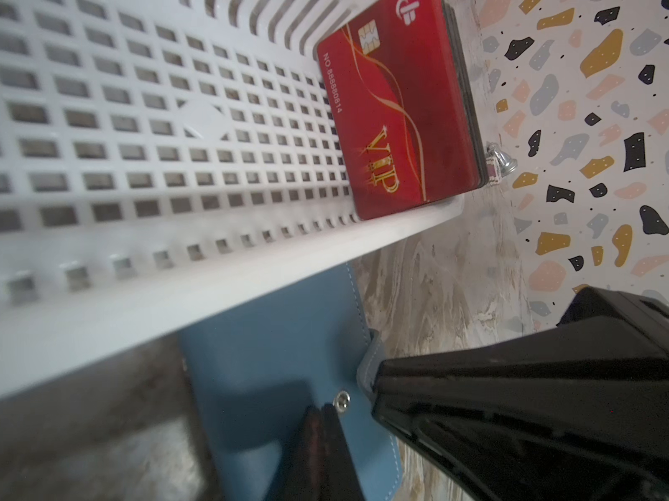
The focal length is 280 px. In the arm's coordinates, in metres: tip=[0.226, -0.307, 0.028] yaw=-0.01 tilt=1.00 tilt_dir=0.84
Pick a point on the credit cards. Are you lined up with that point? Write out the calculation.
Credit cards: at (397, 117)
Spot straight below the gripper: (282, 415)
Error right in the image ≈ 0.034 m
Error up in the image ≈ 0.119 m
Image right, in the arm's axes = (cos(yaw), sin(yaw)) = (cos(-0.01), sin(-0.01)) = (1.000, -0.010)
Image up, in the arm's axes = (-sin(yaw), cos(yaw)) = (0.010, 1.000)
Move = error right × image right + error up × image up = 0.034 × (1.000, -0.010) + 0.119 × (0.010, 1.000) = (0.035, 0.119) m
Goal = tip + move = (0.226, -0.307) + (0.035, 0.119) = (0.261, -0.188) m
Length of the move = √(0.035² + 0.119²) = 0.124 m
Lined up (within 0.02 m)? 0.124 ≥ 0.02, so no
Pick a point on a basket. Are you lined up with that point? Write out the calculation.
Basket: at (227, 278)
Spot straight below the gripper: (282, 415)
Error right in the image ≈ -0.048 m
Error up in the image ≈ 0.038 m
Image right, in the arm's axes = (cos(yaw), sin(yaw)) = (cos(-0.01), sin(-0.01)) = (1.000, -0.010)
Image up, in the arm's axes = (-sin(yaw), cos(yaw)) = (0.010, 1.000)
Move = error right × image right + error up × image up = -0.048 × (1.000, -0.010) + 0.038 × (0.010, 1.000) = (-0.048, 0.038) m
Goal = tip + move = (0.226, -0.307) + (-0.048, 0.038) = (0.178, -0.269) m
Length of the move = √((-0.048)² + 0.038²) = 0.061 m
Lined up (within 0.02 m)? 0.061 ≥ 0.02, so no
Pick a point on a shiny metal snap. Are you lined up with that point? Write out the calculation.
Shiny metal snap: at (342, 400)
Spot straight below the gripper: (282, 415)
Error right in the image ≈ 0.017 m
Error up in the image ≈ 0.004 m
Image right, in the arm's axes = (cos(yaw), sin(yaw)) = (cos(-0.01), sin(-0.01)) = (1.000, -0.010)
Image up, in the arm's axes = (-sin(yaw), cos(yaw)) = (0.010, 1.000)
Move = error right × image right + error up × image up = 0.017 × (1.000, -0.010) + 0.004 × (0.010, 1.000) = (0.017, 0.004) m
Goal = tip + move = (0.226, -0.307) + (0.017, 0.004) = (0.243, -0.303) m
Length of the move = √(0.017² + 0.004²) = 0.017 m
Lined up (within 0.02 m)? 0.017 < 0.02, so yes
